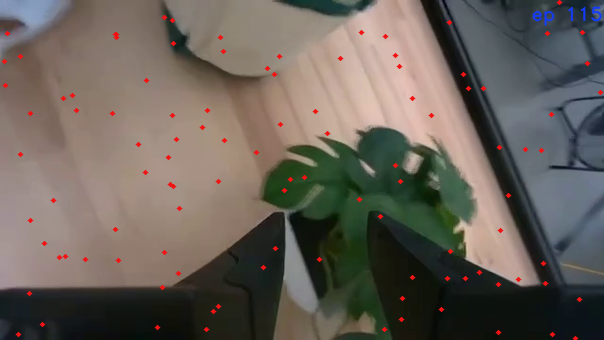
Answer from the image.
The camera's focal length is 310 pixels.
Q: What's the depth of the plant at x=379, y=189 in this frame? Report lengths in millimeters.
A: 140
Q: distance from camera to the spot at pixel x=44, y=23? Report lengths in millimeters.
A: 184
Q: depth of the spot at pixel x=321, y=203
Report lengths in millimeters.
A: 135
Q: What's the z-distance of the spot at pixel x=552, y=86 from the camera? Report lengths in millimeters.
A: 2189
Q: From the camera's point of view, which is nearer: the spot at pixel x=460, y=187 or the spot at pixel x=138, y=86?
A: spot at pixel x=460, y=187
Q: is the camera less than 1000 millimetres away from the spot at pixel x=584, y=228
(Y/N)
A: N
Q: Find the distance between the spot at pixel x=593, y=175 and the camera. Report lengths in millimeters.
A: 2217
